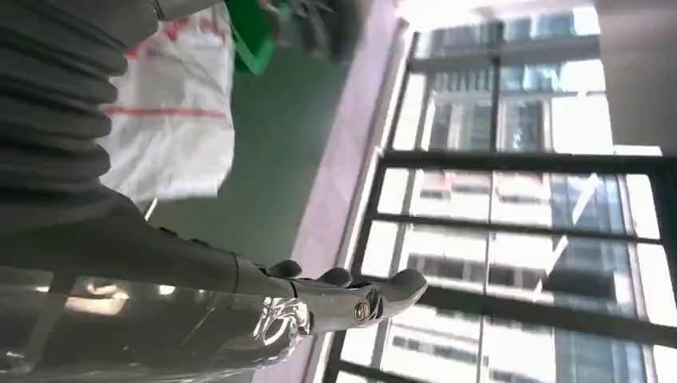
From the lens, the spot at pixel (271, 139) is about 62.0 cm away.
Measured from the camera, the spot at pixel (274, 193) is 62.7 cm away.
The distance separating the spot at pixel (274, 193) and the spot at pixel (259, 234) is roughly 8.2 cm.
In this photo, of the spot at pixel (322, 65) and the spot at pixel (259, 92), the more distant one is the spot at pixel (322, 65).
Relative to the camera, the spot at pixel (245, 168) sits at a depth of 55.5 cm.
From the viewpoint of this photo, the spot at pixel (304, 192) is 72.7 cm away.
